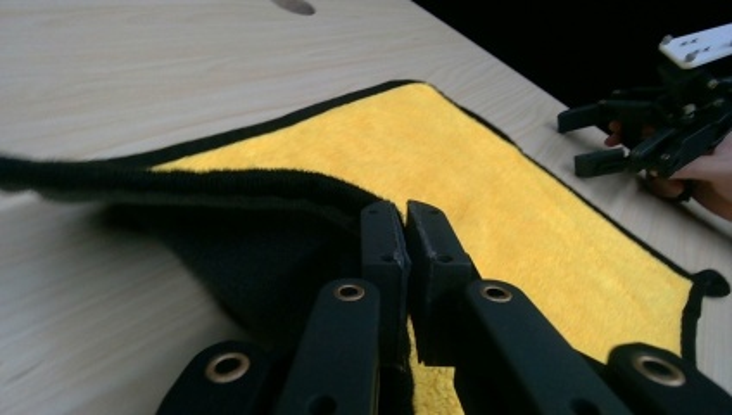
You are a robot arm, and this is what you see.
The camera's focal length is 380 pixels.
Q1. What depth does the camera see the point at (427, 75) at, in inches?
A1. 15.7 inches

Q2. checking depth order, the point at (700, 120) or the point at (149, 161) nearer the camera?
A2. The point at (149, 161)

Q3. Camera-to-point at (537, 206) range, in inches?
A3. 11.6 inches

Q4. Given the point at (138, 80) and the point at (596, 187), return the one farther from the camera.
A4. The point at (596, 187)

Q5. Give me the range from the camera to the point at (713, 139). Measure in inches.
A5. 12.6 inches

